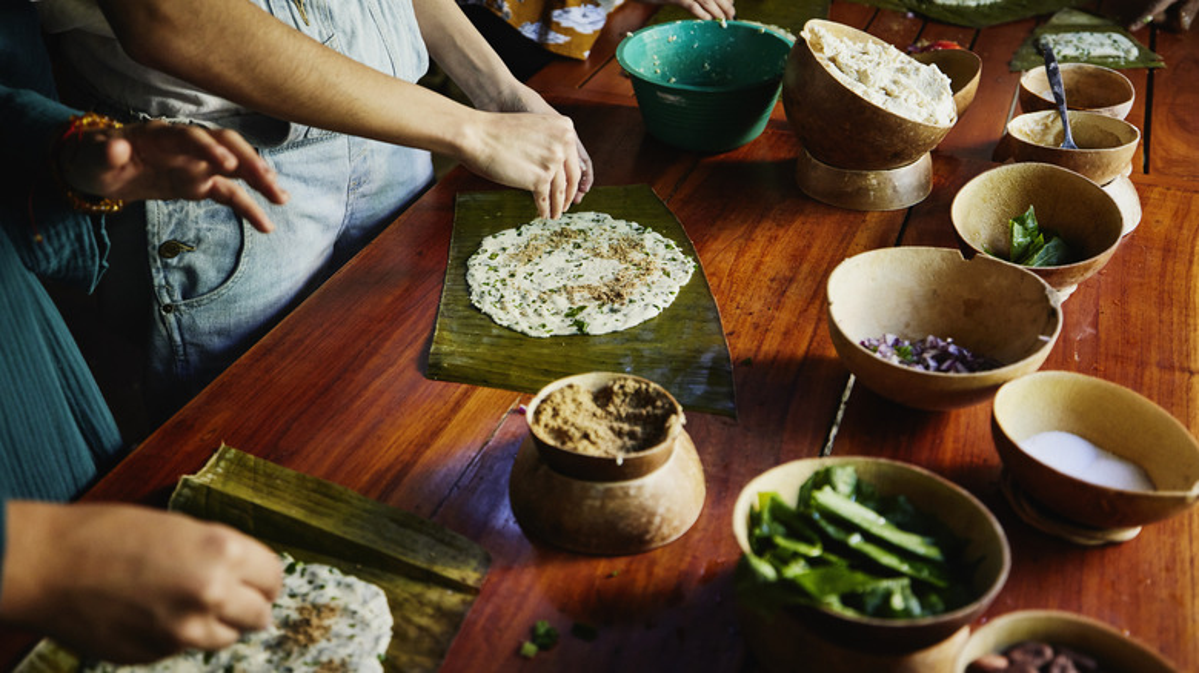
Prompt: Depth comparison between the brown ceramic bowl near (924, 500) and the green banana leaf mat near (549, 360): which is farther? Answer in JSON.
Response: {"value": "green banana leaf mat"}

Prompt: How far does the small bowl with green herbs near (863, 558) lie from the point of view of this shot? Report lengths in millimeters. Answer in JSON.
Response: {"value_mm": 716}

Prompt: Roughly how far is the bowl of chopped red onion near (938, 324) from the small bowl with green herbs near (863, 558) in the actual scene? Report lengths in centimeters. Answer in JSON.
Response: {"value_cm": 31}

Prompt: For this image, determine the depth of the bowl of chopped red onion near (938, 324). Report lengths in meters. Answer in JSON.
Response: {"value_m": 0.96}

